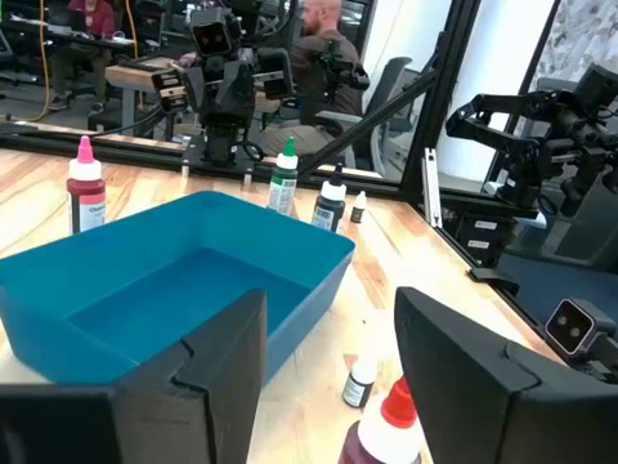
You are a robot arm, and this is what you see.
closer: point <522, 351> or point <17, 346> = point <522, 351>
point <497, 52> depth value (centimetres) = 315
farther object (point <272, 163> | point <561, 22>) = point <561, 22>
